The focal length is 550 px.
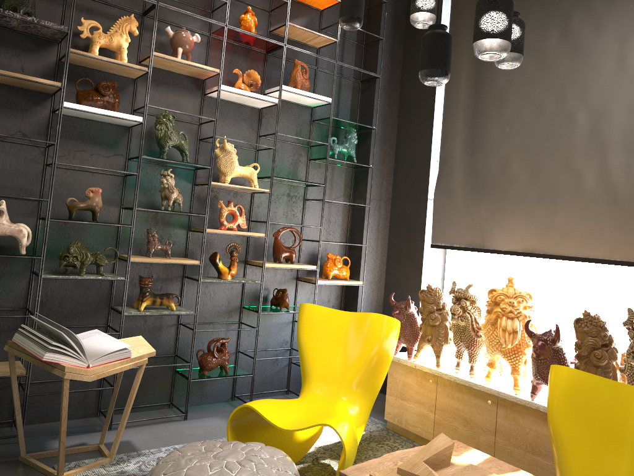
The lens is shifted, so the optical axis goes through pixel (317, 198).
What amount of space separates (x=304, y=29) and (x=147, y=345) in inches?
102

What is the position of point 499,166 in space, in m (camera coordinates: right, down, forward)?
(1.34, -0.23, 4.03)

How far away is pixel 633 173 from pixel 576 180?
351 mm

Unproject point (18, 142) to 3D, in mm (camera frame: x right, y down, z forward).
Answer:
(-1822, -338, 3340)

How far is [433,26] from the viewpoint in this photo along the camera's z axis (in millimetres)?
2156

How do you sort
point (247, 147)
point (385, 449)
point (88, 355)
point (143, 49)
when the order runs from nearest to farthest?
point (88, 355) < point (385, 449) < point (143, 49) < point (247, 147)

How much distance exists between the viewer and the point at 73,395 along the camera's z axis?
3532 mm

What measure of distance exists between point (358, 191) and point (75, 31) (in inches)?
100

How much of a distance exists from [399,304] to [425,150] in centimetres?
149

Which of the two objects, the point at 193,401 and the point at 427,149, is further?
the point at 427,149

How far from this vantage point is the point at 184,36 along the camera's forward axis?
3.74 metres

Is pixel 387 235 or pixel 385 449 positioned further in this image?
pixel 387 235

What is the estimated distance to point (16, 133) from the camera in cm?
334

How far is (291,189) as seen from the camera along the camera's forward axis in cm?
453

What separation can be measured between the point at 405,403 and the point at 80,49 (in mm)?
3193

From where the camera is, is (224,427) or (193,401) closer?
(224,427)

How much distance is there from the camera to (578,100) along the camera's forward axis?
3.62m

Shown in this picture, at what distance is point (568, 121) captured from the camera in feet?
12.0

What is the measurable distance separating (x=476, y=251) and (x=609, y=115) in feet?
4.32

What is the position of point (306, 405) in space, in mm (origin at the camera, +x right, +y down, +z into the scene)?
(-60, 1151, 3043)

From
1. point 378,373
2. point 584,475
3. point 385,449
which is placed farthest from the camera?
point 385,449

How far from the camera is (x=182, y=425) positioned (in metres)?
3.61

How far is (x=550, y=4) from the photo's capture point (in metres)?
3.87
